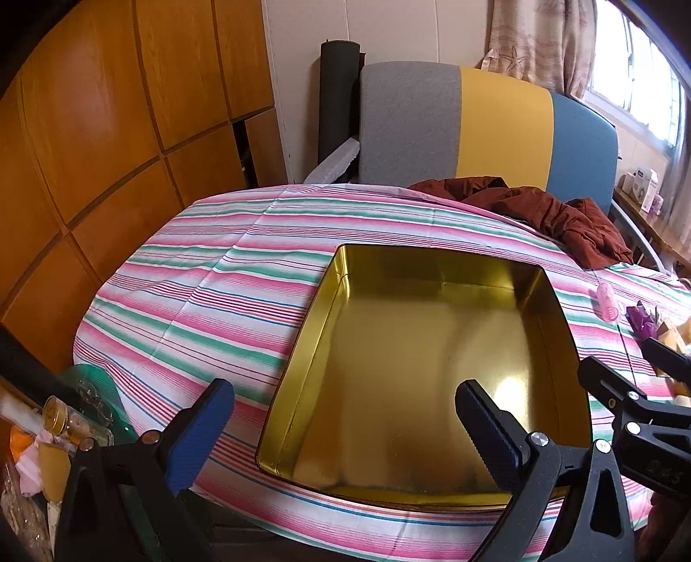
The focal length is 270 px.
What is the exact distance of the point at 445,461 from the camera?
0.631 feet

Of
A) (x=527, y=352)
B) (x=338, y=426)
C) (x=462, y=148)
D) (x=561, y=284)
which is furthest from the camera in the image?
(x=462, y=148)

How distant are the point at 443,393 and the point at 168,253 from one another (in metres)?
0.552

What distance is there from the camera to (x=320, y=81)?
85.4cm

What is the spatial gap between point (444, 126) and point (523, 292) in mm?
777

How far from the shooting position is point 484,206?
1.639 feet

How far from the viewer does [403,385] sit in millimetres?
250

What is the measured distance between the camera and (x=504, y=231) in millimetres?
420

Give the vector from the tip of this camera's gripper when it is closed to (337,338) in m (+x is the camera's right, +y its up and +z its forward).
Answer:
(-0.006, -0.005, 0.165)

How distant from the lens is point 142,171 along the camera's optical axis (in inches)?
20.85

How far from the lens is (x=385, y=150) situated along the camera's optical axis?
885mm

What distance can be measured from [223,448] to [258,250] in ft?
1.039

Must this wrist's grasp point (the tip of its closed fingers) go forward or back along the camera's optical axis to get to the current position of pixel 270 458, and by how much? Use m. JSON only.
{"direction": "forward", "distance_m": 0.054}

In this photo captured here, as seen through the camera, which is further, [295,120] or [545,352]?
[295,120]

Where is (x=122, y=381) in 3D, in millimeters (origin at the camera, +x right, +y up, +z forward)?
(-305, -109, 259)

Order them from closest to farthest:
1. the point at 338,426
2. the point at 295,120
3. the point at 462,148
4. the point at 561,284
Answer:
the point at 338,426
the point at 561,284
the point at 462,148
the point at 295,120

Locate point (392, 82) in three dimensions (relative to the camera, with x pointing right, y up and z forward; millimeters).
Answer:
(182, 823, 728)

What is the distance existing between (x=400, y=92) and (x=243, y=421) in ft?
3.521

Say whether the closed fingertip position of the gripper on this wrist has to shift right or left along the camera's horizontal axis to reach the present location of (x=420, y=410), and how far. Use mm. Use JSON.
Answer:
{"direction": "right", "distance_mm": 74}

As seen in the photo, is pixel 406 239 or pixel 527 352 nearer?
pixel 527 352

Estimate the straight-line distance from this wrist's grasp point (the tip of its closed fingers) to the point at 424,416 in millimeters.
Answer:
142

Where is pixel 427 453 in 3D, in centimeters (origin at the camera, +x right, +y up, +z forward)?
(7.5, -13.4, 20.1)

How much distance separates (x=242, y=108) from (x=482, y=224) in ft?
3.482

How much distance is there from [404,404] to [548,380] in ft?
0.569

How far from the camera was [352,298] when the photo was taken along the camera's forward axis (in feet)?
1.097

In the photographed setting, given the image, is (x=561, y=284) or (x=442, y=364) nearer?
(x=442, y=364)

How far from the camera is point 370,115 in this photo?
82.1 centimetres
